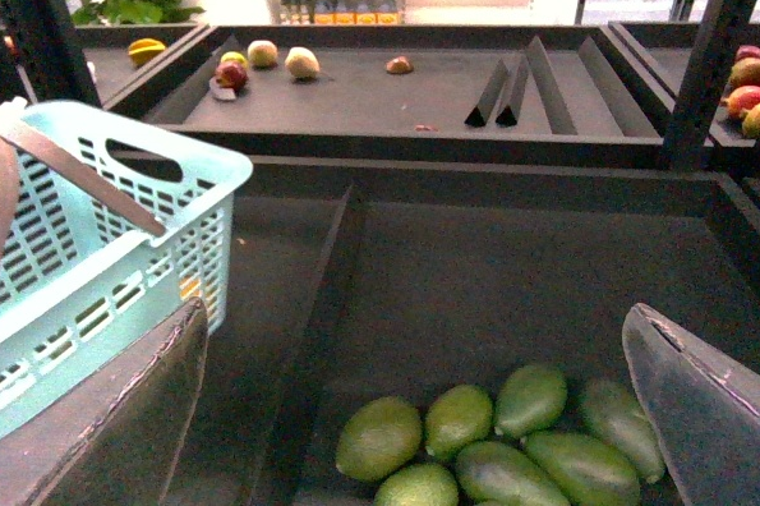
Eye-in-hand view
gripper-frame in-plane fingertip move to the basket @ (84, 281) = 0.209 m to the left / 0.151 m down
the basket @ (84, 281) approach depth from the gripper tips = 0.200 m
